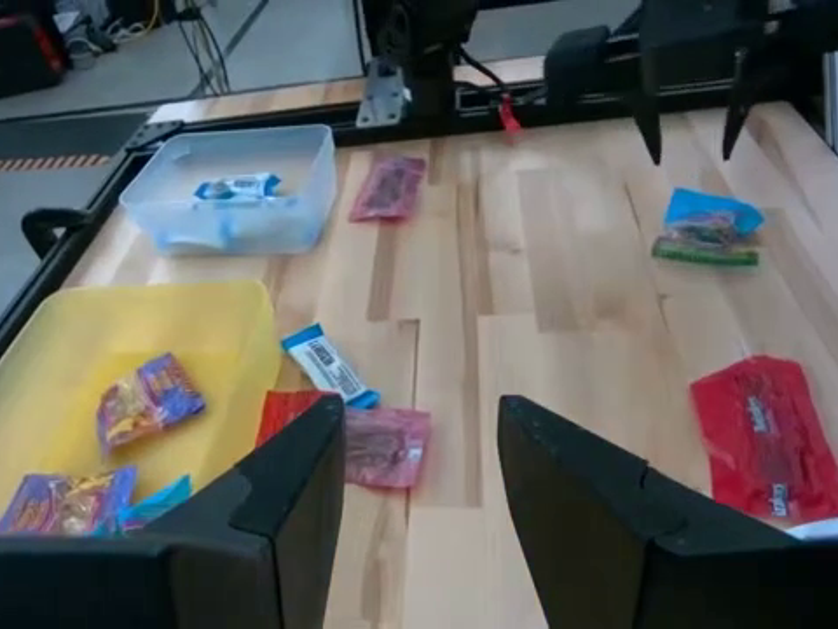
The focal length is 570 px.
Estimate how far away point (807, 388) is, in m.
0.338
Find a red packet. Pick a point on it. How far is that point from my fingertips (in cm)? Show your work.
Where the fingertips would meet: at (424, 418), depth ≈ 11.0 cm
Red packet: at (776, 470), depth ≈ 30.4 cm
Ahead = object depth − fingertip depth = 30.4 − 11.0 = 19.4 cm
Right of the fingertips ≈ 21.0 cm
Down from the fingertips ≈ 6.3 cm
Distance = √(ahead² + right² + down²) = √(19.4² + 21.0² + 6.3²) = 29.3 cm
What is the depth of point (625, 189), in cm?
51.0
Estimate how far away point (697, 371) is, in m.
0.366
